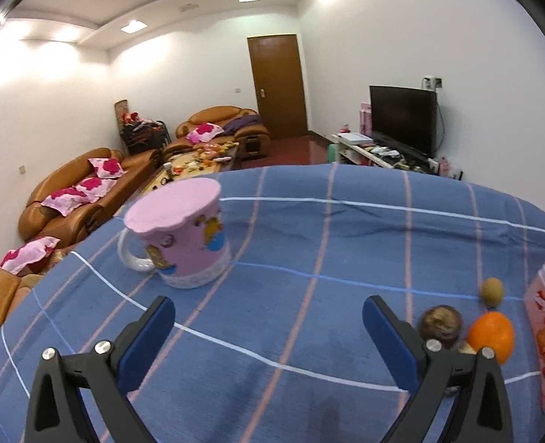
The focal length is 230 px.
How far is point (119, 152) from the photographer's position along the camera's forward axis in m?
2.943

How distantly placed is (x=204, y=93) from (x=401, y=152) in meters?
3.450

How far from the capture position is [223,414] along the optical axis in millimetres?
103

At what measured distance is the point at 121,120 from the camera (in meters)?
3.122

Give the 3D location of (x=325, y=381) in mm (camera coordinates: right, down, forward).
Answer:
(36, 105, 120)

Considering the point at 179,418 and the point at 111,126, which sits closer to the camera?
the point at 179,418

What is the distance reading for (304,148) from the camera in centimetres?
351.8

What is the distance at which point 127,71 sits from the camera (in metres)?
2.899

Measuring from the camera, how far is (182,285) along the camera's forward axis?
0.675ft

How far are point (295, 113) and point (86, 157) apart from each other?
11.742ft

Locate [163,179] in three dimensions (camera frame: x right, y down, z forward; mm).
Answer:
(-836, -330, 1593)

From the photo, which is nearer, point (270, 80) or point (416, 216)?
point (416, 216)

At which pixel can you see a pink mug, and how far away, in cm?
(180,232), 17.4 cm

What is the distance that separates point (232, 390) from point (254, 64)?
4.373m

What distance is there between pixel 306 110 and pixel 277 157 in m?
1.521

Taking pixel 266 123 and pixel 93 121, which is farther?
pixel 266 123

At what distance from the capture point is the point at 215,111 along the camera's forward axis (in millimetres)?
3391

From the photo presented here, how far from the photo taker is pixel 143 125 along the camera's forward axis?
3.108 meters
